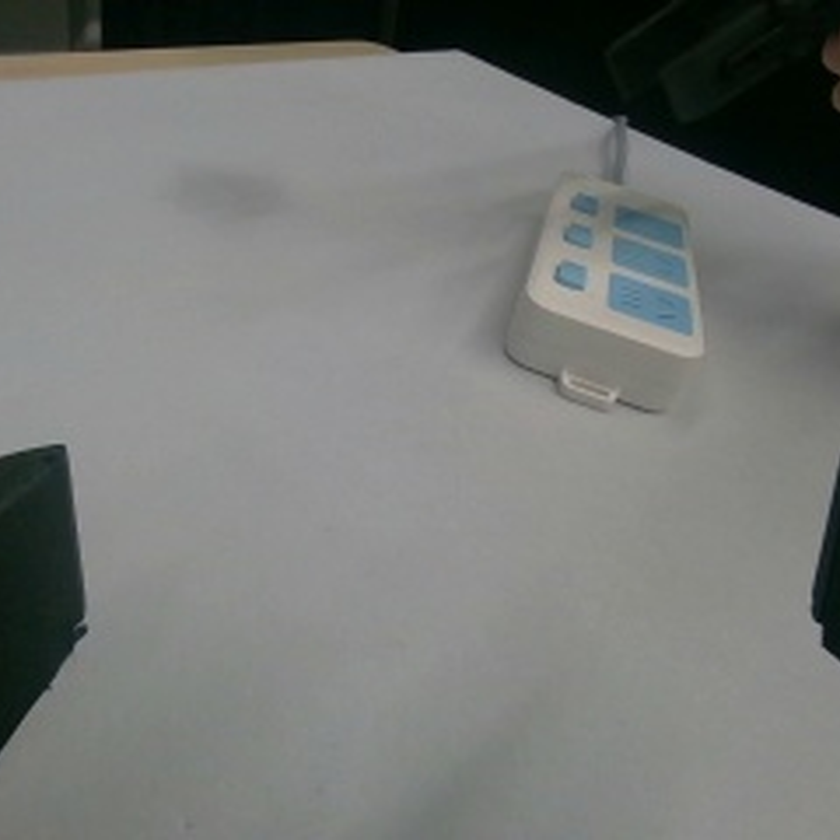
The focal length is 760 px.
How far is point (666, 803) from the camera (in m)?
0.175
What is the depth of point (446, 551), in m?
0.221
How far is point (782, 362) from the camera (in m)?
0.356
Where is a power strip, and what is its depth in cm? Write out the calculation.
Position in the image: (607, 309)
Edge pixels: (540, 240), (699, 294)
Size in the image = √((699 - 540)² + (294 - 240)²) = 168 px
Real size ≈ 7.0 cm
Depth = focal length · real size / size in the image = 760 · 7.0 / 168 = 31.7 cm
